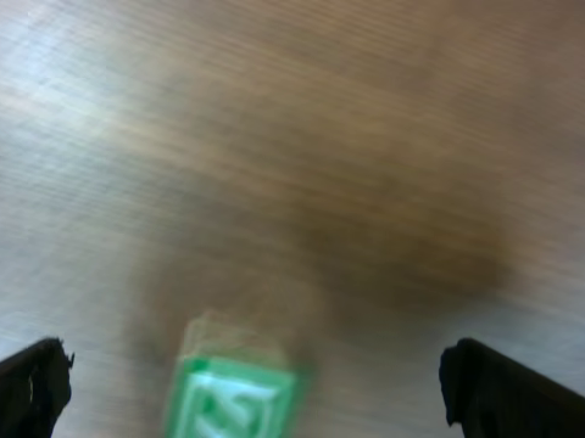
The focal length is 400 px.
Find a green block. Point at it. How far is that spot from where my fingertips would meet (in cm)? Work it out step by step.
Where the fingertips would meet: pixel (259, 359), depth ≈ 9.5 cm
Green block: pixel (233, 396), depth ≈ 13.0 cm
Ahead = object depth − fingertip depth = 13.0 − 9.5 = 3.5 cm
Right of the fingertips ≈ -0.9 cm
Down from the fingertips ≈ 2.4 cm
Straight-line distance = √(ahead² + right² + down²) = √(3.5² + (-0.9)² + 2.4²) = 4.3 cm
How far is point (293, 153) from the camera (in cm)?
12.6
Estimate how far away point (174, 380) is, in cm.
12.8
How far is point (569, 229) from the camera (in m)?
0.14
